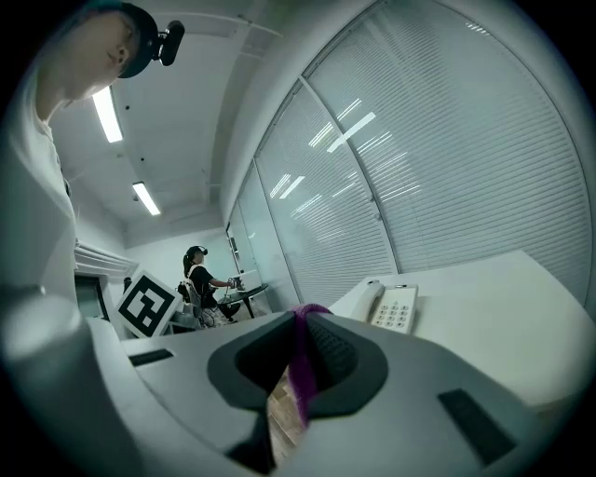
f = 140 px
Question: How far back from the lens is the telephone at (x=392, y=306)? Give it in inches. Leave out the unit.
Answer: 13.1

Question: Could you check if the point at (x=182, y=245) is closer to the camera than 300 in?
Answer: yes

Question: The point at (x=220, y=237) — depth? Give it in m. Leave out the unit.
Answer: 4.161

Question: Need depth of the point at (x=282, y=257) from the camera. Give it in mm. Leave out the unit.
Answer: 1618

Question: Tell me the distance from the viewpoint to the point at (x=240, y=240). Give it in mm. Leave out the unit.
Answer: 3054

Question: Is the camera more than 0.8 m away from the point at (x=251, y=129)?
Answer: yes

